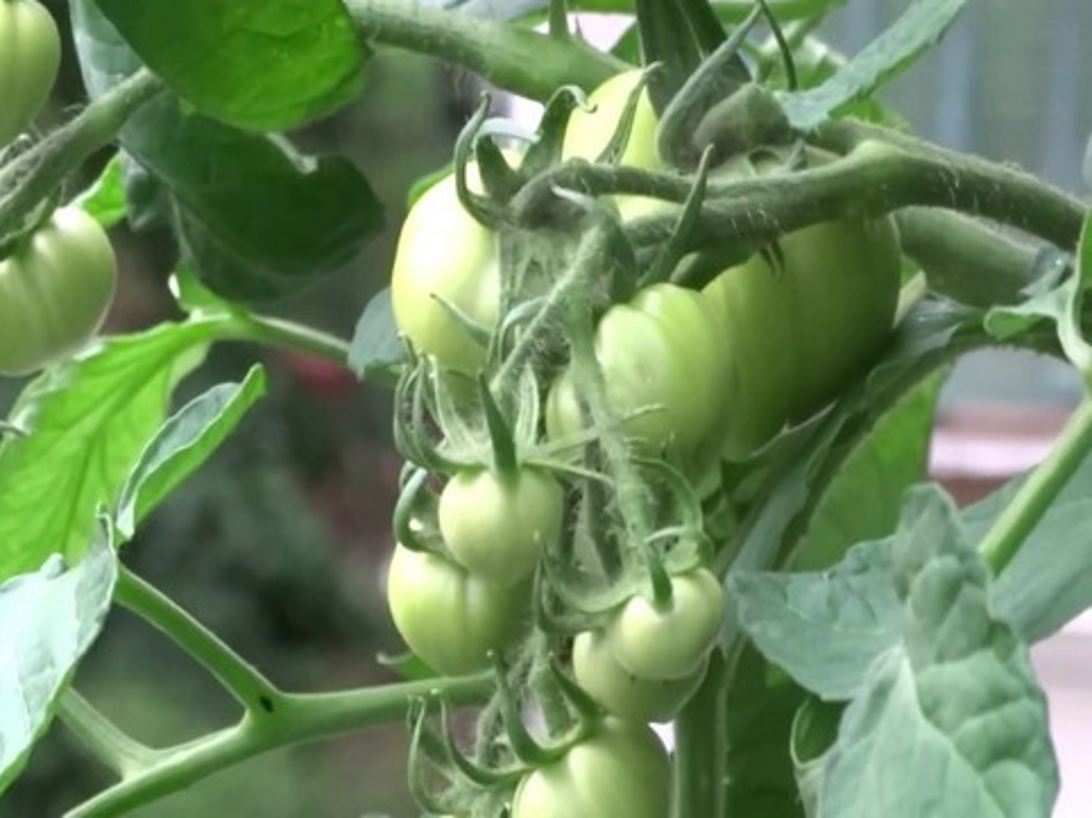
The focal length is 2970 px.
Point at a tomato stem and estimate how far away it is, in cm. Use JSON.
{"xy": [198, 642], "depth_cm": 63.3}
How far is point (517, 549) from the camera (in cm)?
51.2
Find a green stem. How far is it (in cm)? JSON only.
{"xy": [481, 46], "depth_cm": 62.7}
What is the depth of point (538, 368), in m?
0.53
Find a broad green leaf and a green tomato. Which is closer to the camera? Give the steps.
Broad green leaf: pixel (229, 184), depth ≈ 70.0 cm
Green tomato: pixel (447, 277), depth ≈ 54.5 cm
Depths: 54.5 < 70.0
Closer to the camera: green tomato
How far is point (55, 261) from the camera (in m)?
0.63
